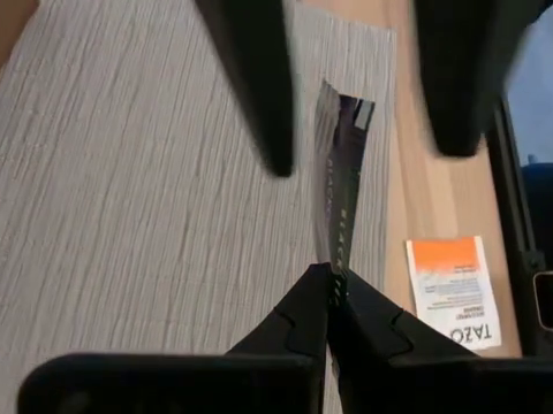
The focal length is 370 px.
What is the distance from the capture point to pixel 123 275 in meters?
0.21

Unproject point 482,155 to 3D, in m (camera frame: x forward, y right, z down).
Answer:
(0.313, 0.177, -0.044)

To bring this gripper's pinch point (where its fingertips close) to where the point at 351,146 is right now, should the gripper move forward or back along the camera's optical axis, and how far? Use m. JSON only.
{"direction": "back", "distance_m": 0.021}

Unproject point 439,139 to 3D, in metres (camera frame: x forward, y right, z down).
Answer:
(0.080, 0.035, -0.015)

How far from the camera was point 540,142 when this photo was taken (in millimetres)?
1395

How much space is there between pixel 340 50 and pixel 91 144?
7.73 inches

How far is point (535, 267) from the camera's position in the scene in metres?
0.29

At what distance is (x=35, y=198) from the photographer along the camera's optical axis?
0.21 m

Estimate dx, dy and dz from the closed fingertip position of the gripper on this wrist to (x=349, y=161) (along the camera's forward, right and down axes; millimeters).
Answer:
(-21, 3, -31)

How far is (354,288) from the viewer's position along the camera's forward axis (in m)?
0.08

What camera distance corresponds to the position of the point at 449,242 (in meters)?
0.28

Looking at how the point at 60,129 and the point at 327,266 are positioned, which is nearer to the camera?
the point at 327,266

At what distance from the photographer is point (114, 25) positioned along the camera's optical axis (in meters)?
0.25

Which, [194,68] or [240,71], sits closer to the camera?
[240,71]

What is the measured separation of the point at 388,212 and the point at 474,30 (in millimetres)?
213

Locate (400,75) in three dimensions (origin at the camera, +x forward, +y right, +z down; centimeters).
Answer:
(30.8, 10.3, -11.0)

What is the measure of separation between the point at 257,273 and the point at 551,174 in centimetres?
71.7

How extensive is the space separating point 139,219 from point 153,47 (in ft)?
0.39

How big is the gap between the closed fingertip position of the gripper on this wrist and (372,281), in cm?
15.8

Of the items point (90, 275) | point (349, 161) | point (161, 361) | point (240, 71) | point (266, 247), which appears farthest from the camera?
point (266, 247)

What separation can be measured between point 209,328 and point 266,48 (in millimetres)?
189

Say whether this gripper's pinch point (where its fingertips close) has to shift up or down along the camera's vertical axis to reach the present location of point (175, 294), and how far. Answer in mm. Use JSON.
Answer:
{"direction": "down", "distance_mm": 31}

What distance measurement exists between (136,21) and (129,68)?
0.04 meters

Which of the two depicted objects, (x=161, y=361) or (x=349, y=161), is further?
(x=349, y=161)

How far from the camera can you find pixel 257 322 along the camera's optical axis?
227 mm

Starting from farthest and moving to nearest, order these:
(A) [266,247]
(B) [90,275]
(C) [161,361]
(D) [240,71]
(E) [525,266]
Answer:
(E) [525,266], (A) [266,247], (B) [90,275], (D) [240,71], (C) [161,361]

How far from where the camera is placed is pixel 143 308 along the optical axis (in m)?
0.21
